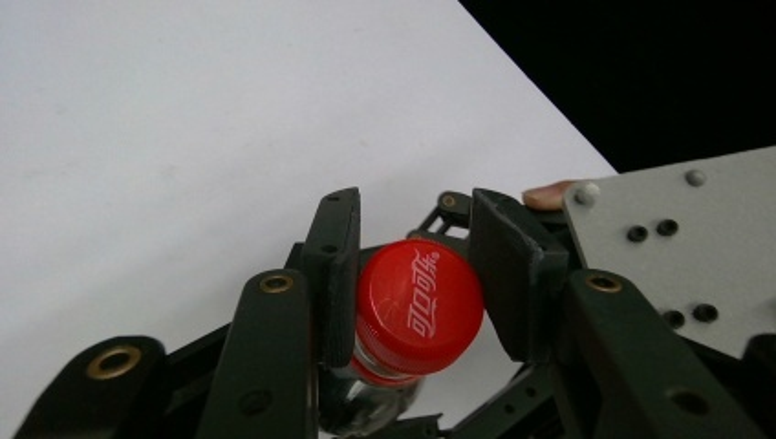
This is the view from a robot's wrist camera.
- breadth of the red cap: 29 mm
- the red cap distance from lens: 88 mm
